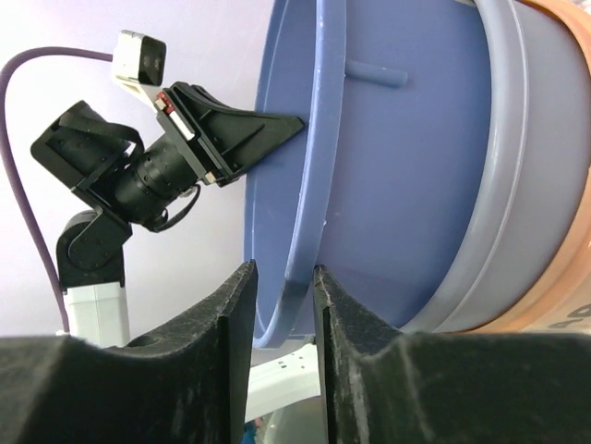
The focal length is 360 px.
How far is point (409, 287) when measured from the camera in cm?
17.5

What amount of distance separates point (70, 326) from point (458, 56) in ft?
1.333

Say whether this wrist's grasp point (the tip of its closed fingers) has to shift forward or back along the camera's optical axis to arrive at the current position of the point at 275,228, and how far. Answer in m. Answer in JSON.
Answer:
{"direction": "forward", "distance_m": 0.166}

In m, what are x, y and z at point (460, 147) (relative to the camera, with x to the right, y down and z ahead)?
(0.071, -0.034, 0.158)

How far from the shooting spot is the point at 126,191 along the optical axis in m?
0.358

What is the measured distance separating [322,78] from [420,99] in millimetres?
47

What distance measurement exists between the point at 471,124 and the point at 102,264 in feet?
1.134

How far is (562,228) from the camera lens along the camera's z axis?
0.548ft

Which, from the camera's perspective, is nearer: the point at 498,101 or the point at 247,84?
the point at 498,101

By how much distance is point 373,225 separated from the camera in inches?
6.12

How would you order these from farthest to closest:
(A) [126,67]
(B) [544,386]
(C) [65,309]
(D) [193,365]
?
(C) [65,309] → (A) [126,67] → (D) [193,365] → (B) [544,386]

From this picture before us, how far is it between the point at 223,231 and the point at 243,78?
285mm

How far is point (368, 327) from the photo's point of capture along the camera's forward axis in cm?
8.1

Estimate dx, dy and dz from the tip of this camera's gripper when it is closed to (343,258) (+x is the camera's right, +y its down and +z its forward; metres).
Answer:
(0.026, -0.005, 0.009)

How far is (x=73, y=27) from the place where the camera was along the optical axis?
0.502m

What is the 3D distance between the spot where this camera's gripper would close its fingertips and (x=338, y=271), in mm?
26

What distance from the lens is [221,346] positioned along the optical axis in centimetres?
8.9

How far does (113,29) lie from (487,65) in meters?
0.548

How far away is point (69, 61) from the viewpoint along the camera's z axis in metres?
0.513

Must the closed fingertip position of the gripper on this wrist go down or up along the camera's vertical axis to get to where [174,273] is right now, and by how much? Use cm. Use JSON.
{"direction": "down", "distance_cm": 7.5}

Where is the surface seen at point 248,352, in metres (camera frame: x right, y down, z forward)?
(-0.018, 0.046, 0.130)

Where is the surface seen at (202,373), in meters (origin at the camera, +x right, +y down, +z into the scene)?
(-0.019, 0.030, 0.073)

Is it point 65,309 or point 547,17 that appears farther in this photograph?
point 65,309

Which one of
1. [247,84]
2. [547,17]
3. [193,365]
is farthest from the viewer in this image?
[247,84]

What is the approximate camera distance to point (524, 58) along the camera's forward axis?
0.510 feet

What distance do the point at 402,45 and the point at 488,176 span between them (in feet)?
0.219

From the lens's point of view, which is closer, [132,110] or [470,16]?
[470,16]
